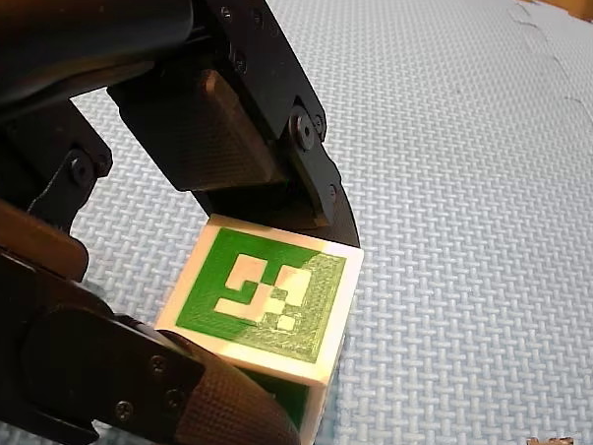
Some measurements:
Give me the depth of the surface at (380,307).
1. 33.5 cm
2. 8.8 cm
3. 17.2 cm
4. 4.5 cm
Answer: 3
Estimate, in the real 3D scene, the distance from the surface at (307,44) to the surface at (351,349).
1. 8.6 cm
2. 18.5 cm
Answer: 2
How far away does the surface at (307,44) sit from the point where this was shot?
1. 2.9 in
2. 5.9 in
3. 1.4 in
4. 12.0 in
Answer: 4
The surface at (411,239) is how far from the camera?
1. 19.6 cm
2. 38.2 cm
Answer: 1
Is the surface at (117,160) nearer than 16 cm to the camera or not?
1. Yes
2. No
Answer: 2
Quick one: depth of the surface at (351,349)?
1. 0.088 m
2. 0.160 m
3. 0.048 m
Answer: 2
